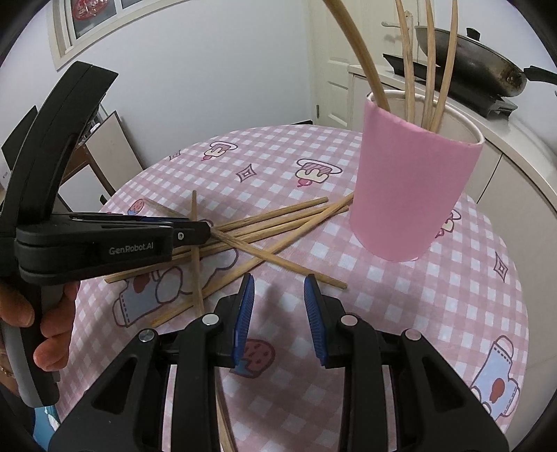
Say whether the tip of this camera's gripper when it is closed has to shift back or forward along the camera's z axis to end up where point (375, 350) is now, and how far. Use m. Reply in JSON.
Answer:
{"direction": "back", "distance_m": 0.070}

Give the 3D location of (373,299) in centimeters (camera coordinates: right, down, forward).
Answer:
(6.7, 5.1, 13.5)

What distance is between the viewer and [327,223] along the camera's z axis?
18.3 centimetres

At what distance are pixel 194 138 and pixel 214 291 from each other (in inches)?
58.82

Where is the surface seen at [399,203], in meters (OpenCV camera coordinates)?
(0.071, -0.013, 0.112)

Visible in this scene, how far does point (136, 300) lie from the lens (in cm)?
15.2

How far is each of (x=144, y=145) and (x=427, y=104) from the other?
1.599 m

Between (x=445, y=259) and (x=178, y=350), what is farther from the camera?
(x=445, y=259)

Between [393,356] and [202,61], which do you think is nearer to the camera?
[393,356]

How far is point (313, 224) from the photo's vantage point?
0.580ft

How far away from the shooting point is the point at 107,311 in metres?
0.146

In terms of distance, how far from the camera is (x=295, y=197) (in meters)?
0.206

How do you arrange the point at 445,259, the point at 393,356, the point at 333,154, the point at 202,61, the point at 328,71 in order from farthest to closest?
the point at 328,71 > the point at 202,61 > the point at 333,154 > the point at 445,259 > the point at 393,356

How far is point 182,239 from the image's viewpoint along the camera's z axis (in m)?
0.144

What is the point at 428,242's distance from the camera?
0.440 feet

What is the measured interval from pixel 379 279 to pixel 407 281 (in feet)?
0.076

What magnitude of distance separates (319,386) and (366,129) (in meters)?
0.158

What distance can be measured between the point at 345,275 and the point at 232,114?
150.6 centimetres

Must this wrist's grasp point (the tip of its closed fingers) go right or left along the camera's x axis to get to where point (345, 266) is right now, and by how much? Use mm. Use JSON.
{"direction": "right", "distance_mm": 50}

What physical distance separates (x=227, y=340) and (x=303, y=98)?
1.729 metres

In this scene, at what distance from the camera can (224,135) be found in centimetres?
32.4

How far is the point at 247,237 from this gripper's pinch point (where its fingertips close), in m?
0.062

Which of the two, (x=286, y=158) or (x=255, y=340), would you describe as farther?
(x=286, y=158)

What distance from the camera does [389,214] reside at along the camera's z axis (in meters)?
0.123

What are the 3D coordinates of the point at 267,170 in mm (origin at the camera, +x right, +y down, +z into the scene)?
(-12, -65, 242)

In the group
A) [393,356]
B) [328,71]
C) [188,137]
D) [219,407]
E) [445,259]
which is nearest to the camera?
[393,356]

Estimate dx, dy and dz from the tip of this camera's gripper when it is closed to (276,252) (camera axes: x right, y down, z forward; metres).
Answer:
(-0.002, -0.016, 0.041)
